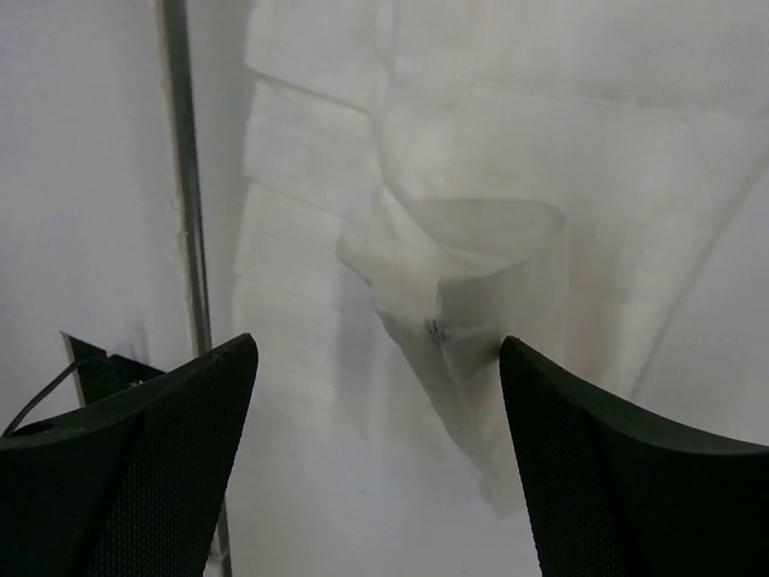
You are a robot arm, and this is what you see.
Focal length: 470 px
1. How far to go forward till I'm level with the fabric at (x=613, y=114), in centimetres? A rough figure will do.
Close to 9 centimetres.
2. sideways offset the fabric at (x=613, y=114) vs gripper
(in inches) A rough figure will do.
4 inches to the right, roughly.
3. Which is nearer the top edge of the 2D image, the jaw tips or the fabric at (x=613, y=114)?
The fabric at (x=613, y=114) is closer to the top edge than the jaw tips.
